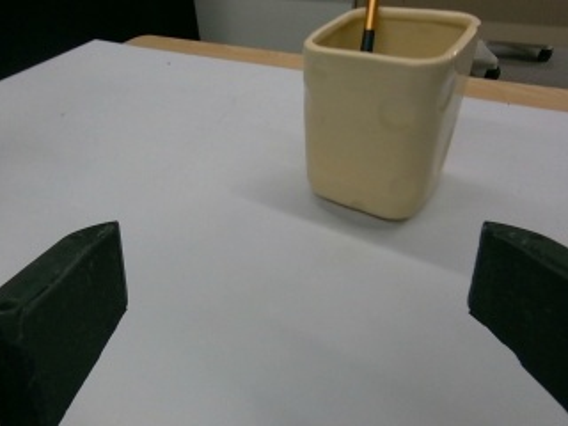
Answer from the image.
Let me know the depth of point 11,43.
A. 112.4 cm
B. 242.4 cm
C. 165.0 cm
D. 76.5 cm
A. 112.4 cm
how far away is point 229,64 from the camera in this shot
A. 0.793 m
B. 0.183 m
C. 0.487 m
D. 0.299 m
C. 0.487 m
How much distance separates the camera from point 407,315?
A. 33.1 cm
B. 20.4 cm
B. 20.4 cm
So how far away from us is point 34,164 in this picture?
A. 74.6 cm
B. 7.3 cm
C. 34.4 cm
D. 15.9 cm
C. 34.4 cm
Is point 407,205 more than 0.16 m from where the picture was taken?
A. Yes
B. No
A. Yes
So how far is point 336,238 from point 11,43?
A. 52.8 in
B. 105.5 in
A. 52.8 in
